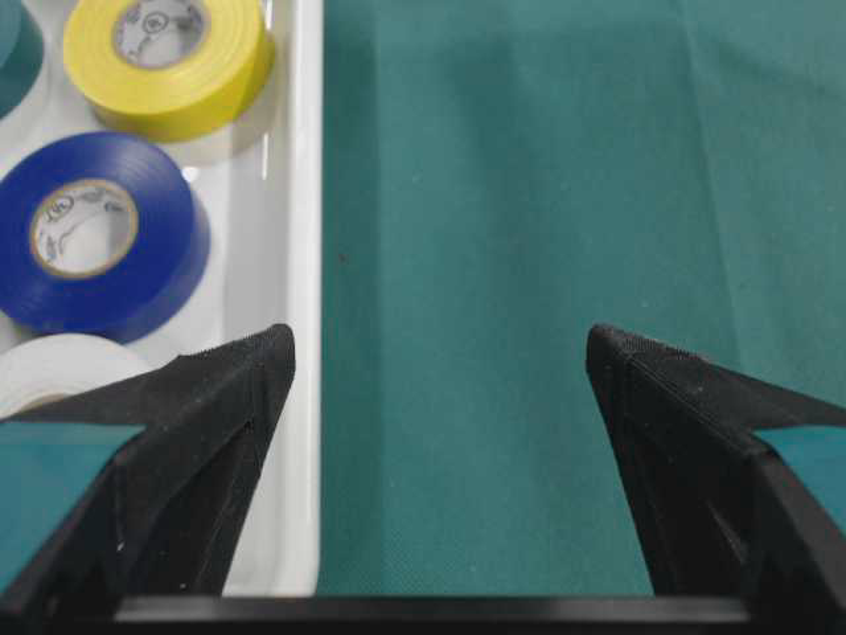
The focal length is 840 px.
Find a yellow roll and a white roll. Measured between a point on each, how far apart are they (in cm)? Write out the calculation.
Yellow roll: at (180, 91), depth ≈ 29.5 cm
White roll: at (48, 369), depth ≈ 26.1 cm
Offset across the image ≈ 10.0 cm
Depth offset = 29.5 - 26.1 = 3.4 cm
Straight-line distance = sqrt(offset across the image^2 + depth offset^2) = sqrt(10.0^2 + 3.4^2) = 10.6 cm
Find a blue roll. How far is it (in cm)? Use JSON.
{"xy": [122, 300], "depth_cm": 26.9}
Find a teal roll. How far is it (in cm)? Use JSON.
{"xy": [21, 45], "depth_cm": 31.4}
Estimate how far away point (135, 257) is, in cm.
27.4
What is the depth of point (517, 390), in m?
0.270
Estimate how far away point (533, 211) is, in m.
0.292
